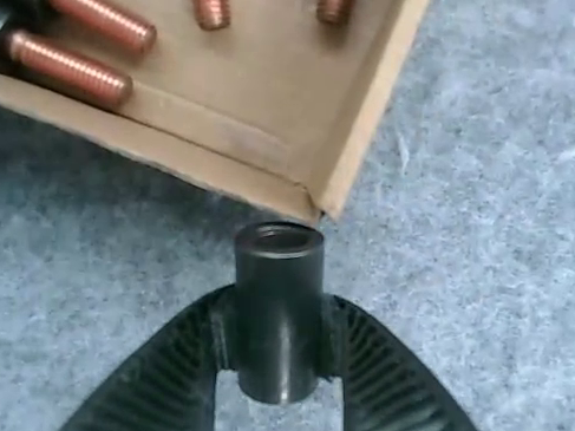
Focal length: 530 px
How far back from the lens is the spot at [247, 217], in centimeters?
16.0 cm

What depth would a depth sensor at the camera report for the spot at [193, 1], in centimeters?
14.7 cm

Work out how far the spot at [319, 98] is from the camera's viewpoint. [centimeters]
15.3 cm

camera to the spot at [31, 50] distance pls
[centimeters]
14.3 cm

Give the depth of the spot at [210, 86] relative to the camera. [centimeters]
15.4 cm

what depth is the spot at [528, 246] at
[centimeters]
15.7 cm

How far is the spot at [31, 50] from the spot at [528, 246], in centimeters?
15.0 cm

